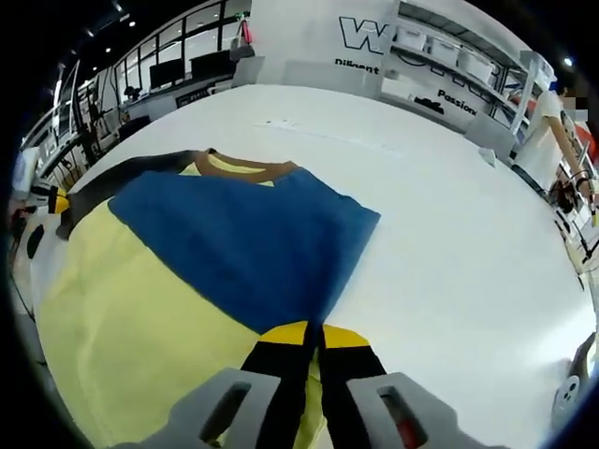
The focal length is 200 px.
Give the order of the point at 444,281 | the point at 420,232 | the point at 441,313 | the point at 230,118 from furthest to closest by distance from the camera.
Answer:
1. the point at 230,118
2. the point at 420,232
3. the point at 444,281
4. the point at 441,313

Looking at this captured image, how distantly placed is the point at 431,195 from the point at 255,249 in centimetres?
24.1

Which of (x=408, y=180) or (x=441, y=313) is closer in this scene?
(x=441, y=313)

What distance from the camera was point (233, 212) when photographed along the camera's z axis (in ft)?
0.53

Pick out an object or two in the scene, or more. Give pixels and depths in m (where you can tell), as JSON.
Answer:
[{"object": "person", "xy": [552, 122]}, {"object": "blue panel", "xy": [243, 234], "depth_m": 0.149}, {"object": "table", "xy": [449, 234], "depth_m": 0.190}, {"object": "yellow panel", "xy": [131, 309]}, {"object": "brown collar", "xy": [248, 168], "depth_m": 0.222}]

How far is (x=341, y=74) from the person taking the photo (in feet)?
2.54

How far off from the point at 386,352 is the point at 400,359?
0.01 m

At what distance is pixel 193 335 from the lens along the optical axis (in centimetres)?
10.4

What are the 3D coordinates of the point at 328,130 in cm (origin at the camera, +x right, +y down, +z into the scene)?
(3.2, -19.6, 33.7)

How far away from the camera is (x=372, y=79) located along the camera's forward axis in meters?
1.73

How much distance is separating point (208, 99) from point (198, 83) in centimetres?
161.9

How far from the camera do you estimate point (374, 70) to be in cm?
163.2

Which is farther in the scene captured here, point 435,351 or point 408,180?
point 408,180

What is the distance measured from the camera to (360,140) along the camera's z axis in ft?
1.06

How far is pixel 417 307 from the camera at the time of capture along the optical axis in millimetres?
133

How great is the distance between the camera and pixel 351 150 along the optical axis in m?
0.29

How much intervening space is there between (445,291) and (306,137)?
0.30 metres

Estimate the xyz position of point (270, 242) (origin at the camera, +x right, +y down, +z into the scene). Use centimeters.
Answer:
(-3.0, 0.7, 14.6)
